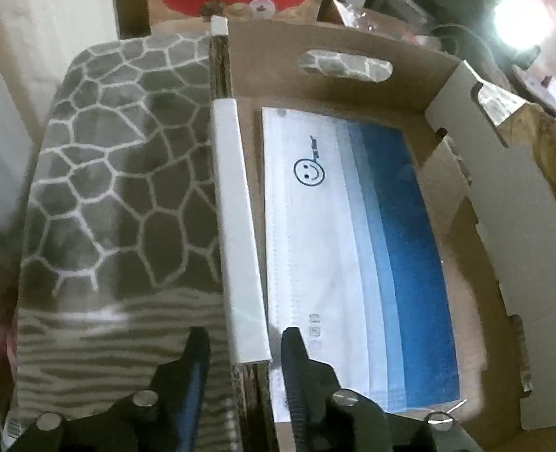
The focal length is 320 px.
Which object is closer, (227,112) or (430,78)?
(227,112)

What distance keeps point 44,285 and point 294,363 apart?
5.69 inches

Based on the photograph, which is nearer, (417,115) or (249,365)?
(249,365)

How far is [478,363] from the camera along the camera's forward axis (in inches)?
6.33

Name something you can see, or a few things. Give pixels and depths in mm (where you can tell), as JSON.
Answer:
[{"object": "box", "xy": [350, 71]}, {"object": "mask pack", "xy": [350, 244], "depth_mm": 179}]

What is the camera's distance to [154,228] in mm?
170

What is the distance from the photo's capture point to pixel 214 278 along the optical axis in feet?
0.537

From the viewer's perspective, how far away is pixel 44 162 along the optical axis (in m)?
0.174

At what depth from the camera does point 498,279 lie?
0.190 metres

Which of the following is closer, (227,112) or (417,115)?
(227,112)

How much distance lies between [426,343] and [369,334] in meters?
0.039

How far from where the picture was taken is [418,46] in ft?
0.670

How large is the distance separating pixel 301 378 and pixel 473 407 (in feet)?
0.484

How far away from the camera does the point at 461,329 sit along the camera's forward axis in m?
0.169

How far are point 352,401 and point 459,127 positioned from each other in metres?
0.234

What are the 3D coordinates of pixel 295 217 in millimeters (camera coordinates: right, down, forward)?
(10, -5, 182)

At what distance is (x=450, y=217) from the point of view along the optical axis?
0.686 feet

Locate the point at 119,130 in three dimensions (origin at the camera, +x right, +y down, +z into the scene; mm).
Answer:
(-107, -69, 196)
